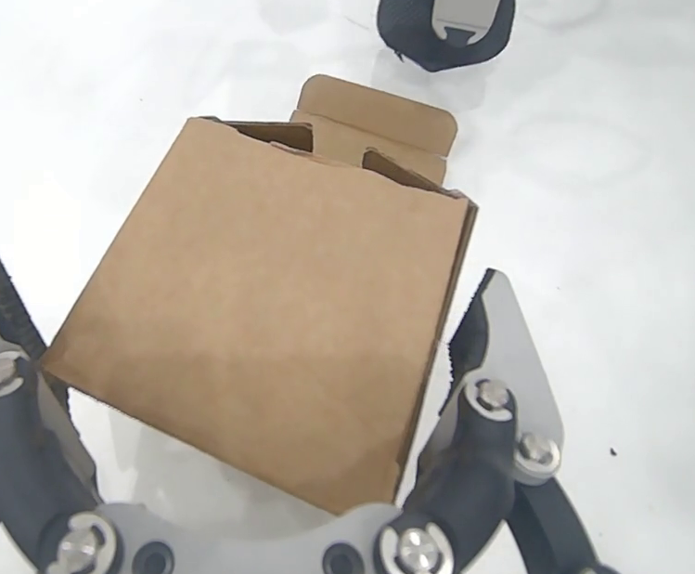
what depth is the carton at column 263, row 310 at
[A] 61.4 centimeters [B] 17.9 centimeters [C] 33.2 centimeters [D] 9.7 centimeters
[D] 9.7 centimeters
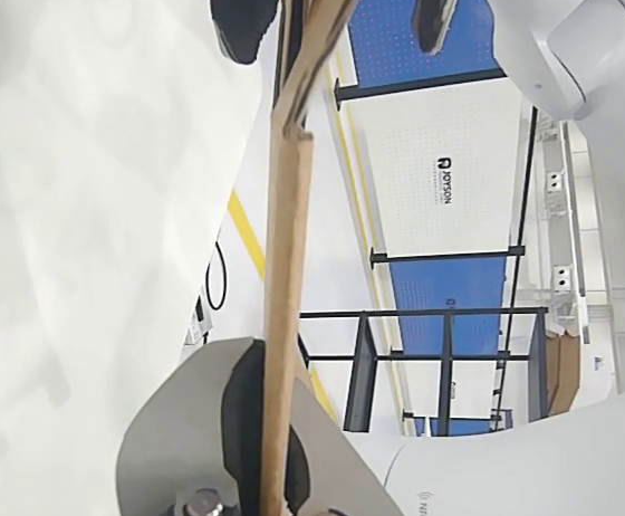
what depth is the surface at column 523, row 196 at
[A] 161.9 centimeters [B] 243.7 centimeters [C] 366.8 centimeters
[C] 366.8 centimeters
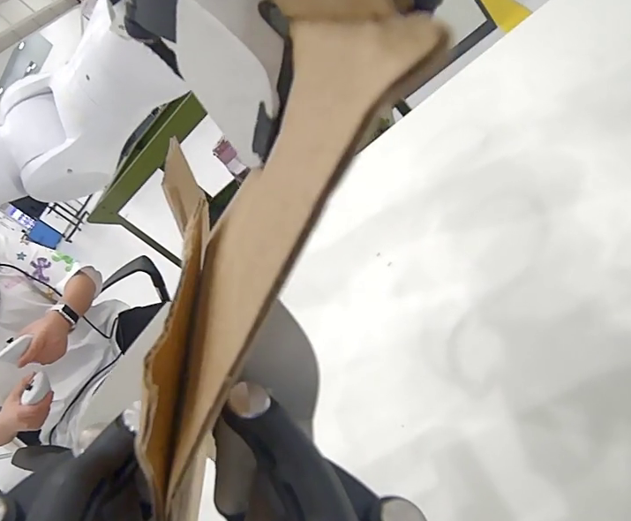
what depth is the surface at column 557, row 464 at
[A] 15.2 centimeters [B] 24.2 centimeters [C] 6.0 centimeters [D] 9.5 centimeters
[B] 24.2 centimeters
